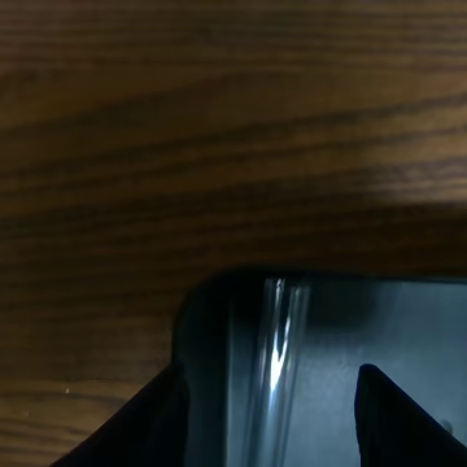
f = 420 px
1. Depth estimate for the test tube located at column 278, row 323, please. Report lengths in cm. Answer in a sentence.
The distance between the lens and the test tube located at column 278, row 323 is 16.0 centimetres.
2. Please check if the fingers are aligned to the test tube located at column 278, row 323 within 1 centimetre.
no
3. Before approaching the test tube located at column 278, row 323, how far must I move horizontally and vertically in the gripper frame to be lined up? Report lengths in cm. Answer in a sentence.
In the gripper frame, pointing the fingers straight at the test tube located at column 278, row 323 calls for a shift of 0.2 centimetres right and 2.6 centimetres down.
